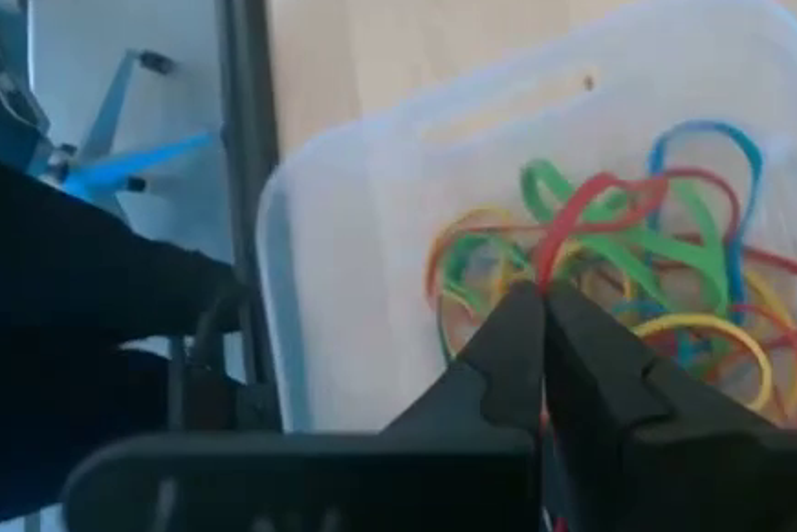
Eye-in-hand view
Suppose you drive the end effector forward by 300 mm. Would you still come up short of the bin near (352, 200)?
No.

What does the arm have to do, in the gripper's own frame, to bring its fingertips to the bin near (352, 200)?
It's 63 mm to the left, 26 mm down and 138 mm forward in the gripper's frame.

